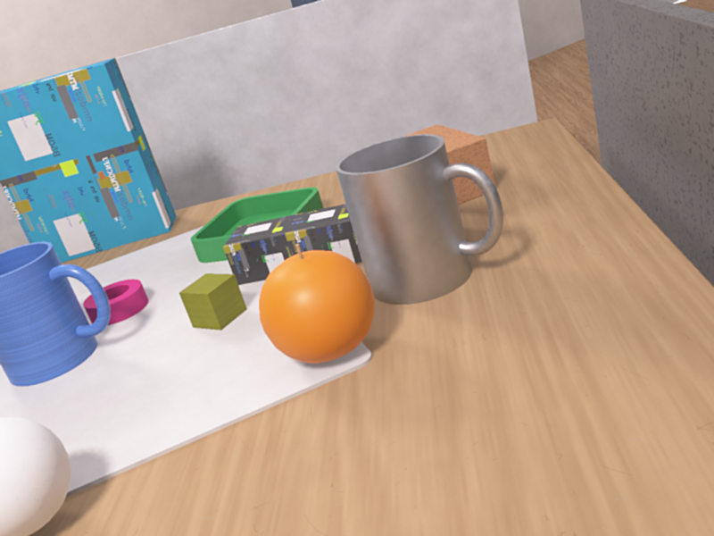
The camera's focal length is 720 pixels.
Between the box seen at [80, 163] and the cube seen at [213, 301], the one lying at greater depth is the box.
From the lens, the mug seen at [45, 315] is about 56.9 cm away.
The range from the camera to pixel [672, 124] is 62.0 cm.
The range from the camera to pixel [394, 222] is 51.7 cm.
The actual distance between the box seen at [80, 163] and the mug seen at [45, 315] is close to 31.9 cm.
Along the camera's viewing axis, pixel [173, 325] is 61.6 cm out.
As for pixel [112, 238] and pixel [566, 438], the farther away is pixel [112, 238].
